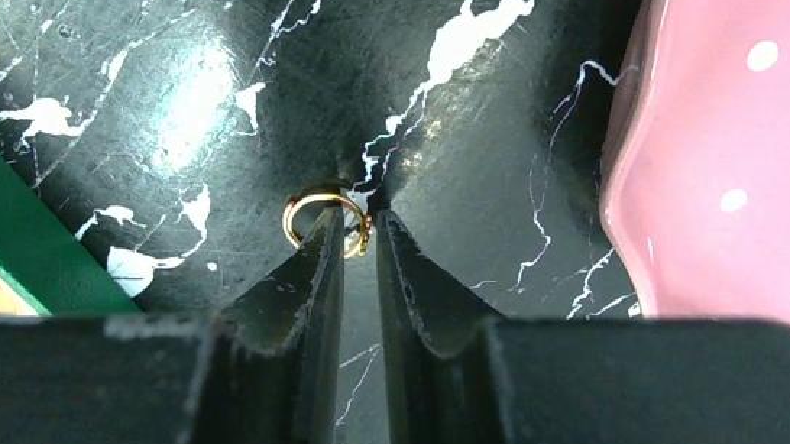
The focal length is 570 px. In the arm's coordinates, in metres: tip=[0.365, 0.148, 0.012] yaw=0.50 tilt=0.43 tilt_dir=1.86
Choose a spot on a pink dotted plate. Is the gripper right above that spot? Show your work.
Pink dotted plate: at (712, 200)
Going straight down, the gripper lands at: (359, 220)
Gap right in the image: about 0.094 m
Gap up in the image: about 0.005 m
Image right, in the arm's axes = (cos(yaw), sin(yaw)) = (cos(0.50), sin(0.50)) = (0.878, 0.479)
Image up, in the arm's axes = (-sin(yaw), cos(yaw)) = (-0.479, 0.878)
Move = gap right * image right + gap up * image up = 0.094 * (0.878, 0.479) + 0.005 * (-0.479, 0.878) = (0.080, 0.049) m
Target = tip + move = (0.365, 0.148) + (0.080, 0.049) = (0.445, 0.197) m
Length of the move = sqrt(0.080^2 + 0.049^2) = 0.094 m
Lined up (within 0.02 m)? 0.094 >= 0.02, so no
